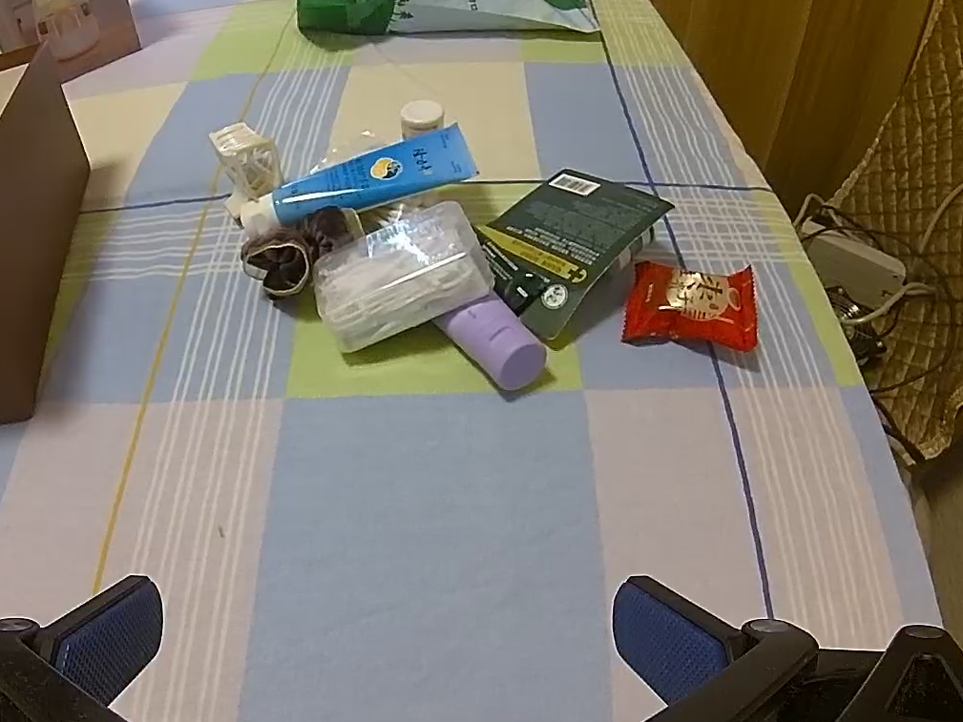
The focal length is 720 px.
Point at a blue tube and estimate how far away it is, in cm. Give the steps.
Position in the image: (428, 162)
Opposite edges: (241, 222), (467, 150)
Apparent size = sqrt((467 - 241)^2 + (222 - 150)^2) = 237 px
Actual size ≈ 14.4 cm
Distance = focal length * actual size / apparent size = 720 * 14.4 / 237 = 43.7 cm
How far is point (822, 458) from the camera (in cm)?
31.8
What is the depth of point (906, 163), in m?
0.721
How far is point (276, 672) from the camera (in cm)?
28.2
